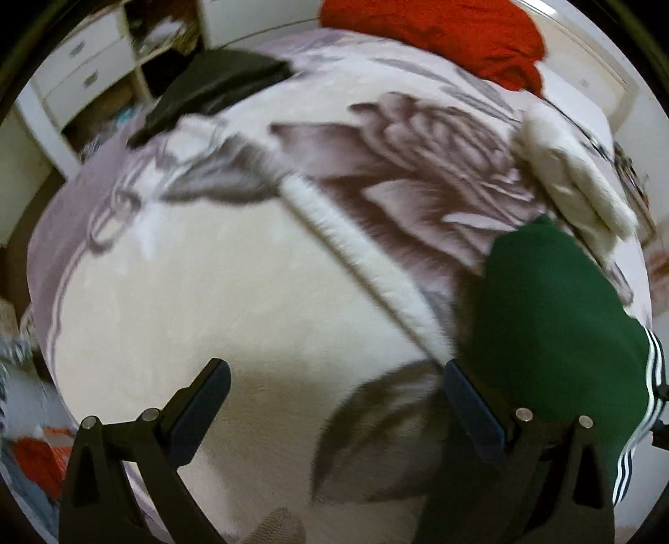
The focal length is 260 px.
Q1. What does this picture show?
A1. It shows a gripper's view of a bed with a flower-patterned blanket and several pieces of cloth or clothing scattered on top.

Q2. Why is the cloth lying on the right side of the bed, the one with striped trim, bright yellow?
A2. It isn't yellow; the cloth with the striped trim is dark green.

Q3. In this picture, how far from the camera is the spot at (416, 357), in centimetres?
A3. 19.3cm

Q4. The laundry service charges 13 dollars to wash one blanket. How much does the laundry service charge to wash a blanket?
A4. It charges 13 dollars per blanket.

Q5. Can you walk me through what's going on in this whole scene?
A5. A bed covered with a plush cream and mauve floral blanket fills most of the view, with dark, red, white and green cloth items lying on it. Two black gripper fingers reach in from the bottom of the frame. White drawers and shelves stand in the upper left, and more colourful items are partly visible at the lower left.

